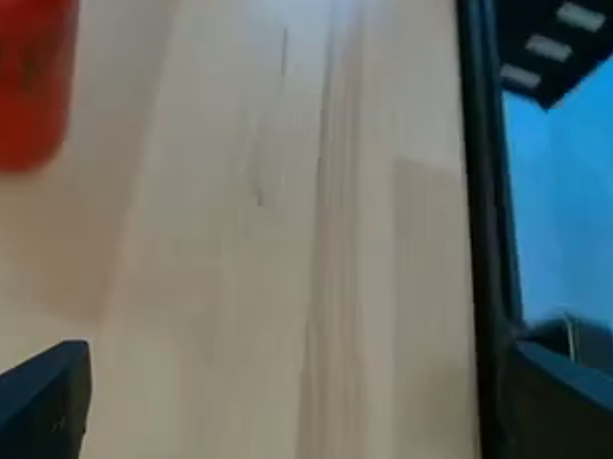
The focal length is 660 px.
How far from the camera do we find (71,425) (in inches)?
3.60

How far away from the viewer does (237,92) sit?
365 mm

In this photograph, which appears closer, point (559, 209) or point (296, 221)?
point (296, 221)

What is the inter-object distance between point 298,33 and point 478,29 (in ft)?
0.46

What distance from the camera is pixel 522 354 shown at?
0.340ft

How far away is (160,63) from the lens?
1.161ft

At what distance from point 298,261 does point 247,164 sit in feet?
0.19

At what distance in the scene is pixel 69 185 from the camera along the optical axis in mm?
300

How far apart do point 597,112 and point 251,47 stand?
1722 mm

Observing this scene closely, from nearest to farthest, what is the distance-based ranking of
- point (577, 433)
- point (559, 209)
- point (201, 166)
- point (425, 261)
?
point (577, 433) → point (201, 166) → point (425, 261) → point (559, 209)

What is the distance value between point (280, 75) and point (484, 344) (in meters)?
0.19

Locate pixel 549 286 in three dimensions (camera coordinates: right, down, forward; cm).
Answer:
(53.2, 12.7, 151.8)

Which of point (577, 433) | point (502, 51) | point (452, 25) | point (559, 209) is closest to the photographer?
point (577, 433)

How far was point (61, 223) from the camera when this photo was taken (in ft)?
0.95

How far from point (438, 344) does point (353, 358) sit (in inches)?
1.97

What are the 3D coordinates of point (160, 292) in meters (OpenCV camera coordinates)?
(-0.067, 0.029, 0.293)

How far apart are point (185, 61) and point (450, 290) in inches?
7.50

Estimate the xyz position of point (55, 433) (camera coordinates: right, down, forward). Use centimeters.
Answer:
(-3.4, 2.8, 8.5)

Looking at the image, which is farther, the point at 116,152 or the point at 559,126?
the point at 559,126

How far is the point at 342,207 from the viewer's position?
35.6cm

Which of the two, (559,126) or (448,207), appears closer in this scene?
(448,207)

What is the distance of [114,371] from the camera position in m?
0.27

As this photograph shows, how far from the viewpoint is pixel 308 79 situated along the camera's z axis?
15.36 inches
